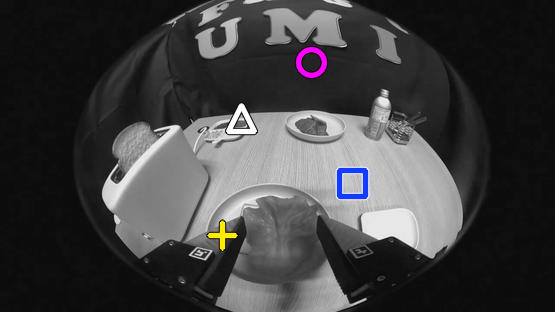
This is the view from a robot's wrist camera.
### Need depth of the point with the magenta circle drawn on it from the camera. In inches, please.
18.2 inches.

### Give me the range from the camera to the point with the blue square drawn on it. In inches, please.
10.9 inches.

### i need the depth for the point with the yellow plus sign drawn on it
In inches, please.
3.9 inches.

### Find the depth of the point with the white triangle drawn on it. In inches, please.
23.5 inches.

